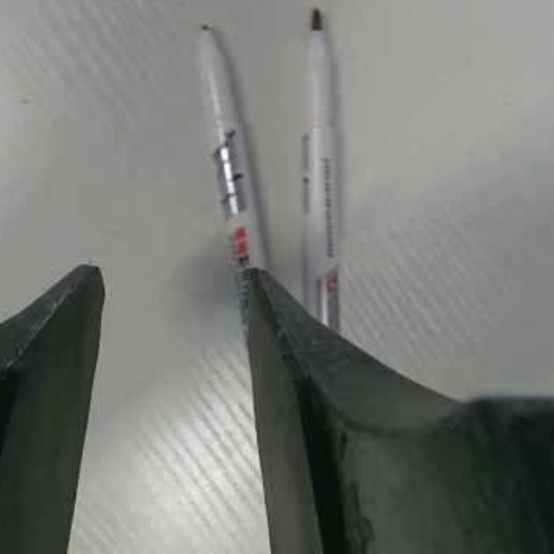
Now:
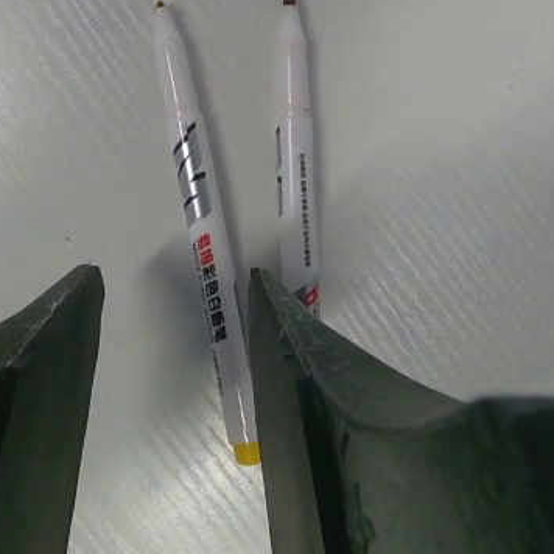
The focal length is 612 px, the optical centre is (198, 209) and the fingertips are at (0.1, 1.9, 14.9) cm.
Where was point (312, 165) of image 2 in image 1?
[335, 169]
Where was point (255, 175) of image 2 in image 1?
[285, 176]
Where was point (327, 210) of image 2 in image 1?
[347, 208]
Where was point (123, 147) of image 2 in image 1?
[169, 150]
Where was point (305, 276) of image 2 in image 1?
[328, 265]
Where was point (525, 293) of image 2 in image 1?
[519, 285]
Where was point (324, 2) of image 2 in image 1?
[348, 29]
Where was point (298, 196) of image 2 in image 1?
[322, 195]
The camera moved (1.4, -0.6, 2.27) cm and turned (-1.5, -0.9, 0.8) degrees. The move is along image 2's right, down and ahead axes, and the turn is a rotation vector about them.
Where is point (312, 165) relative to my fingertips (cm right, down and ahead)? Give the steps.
In image 1: (335, 169)
Lens distortion: small
With the camera's turn undone = (335, 169) rotated by (1.5, 0.9, -0.8) degrees = (345, 151)
Parallax in x = 345 - 312 = 33 px
Pixels from centre = 345 - 198 = 147 px
Depth = (focal length * move right - pixels from centre * move ahead) / parallax = (612 * 1.4 - 147 * 2.27) / 33 = (856.8 - 333.69) / 33 = 523.11 / 33 = 15.9 cm
Right of the camera = (x - centre x) * depth / focal length = (312 - 198) * 15.9 / 612 = 3.0 cm
Down from the camera = (y - centre y) * depth / focal length = (165 - 209) * 15.9 / 612 = -1.1 cm
From the fingertips = (right, down, depth) - fingertips = (3.0, -1.1, 15.9) - (0.1, 1.9, 14.9) = (2.9, -3.0, 1.0) cm
Between the fingers? no
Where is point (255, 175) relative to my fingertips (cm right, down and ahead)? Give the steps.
In image 1: (285, 176)
Lens distortion: small
With the camera's turn undone = (285, 176) rotated by (1.5, 0.9, -0.8) degrees = (294, 159)
Parallax in x = 294 - 255 = 39 px
Pixels from centre = 294 - 198 = 96 px
Depth = (focal length * move right - pixels from centre * move ahead) / parallax = (612 * 1.4 - 96 * 2.27) / 39 = (856.8 - 217.92) / 39 = 638.88 / 39 = 16.4 cm
Right of the camera = (x - centre x) * depth / focal length = (255 - 198) * 16.4 / 612 = 1.5 cm
Down from the camera = (y - centre y) * depth / focal length = (175 - 209) * 16.4 / 612 = -0.9 cm
From the fingertips = (right, down, depth) - fingertips = (1.5, -0.9, 16.4) - (0.1, 1.9, 14.9) = (1.4, -2.8, 1.5) cm
Between the fingers? no
